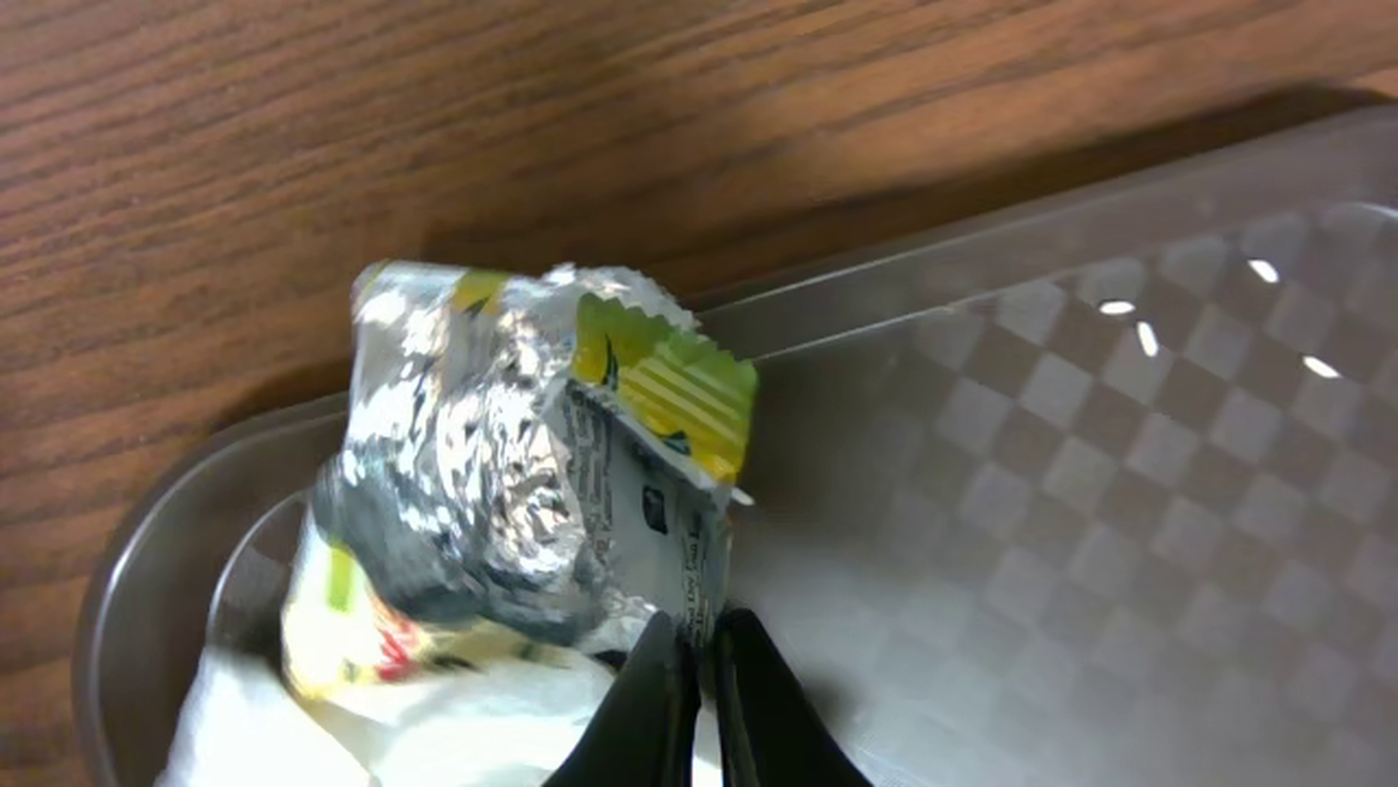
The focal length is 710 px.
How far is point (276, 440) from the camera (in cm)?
14.3
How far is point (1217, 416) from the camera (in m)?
0.14
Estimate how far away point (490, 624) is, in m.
0.10
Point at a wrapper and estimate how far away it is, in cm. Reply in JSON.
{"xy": [516, 523], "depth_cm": 9.1}
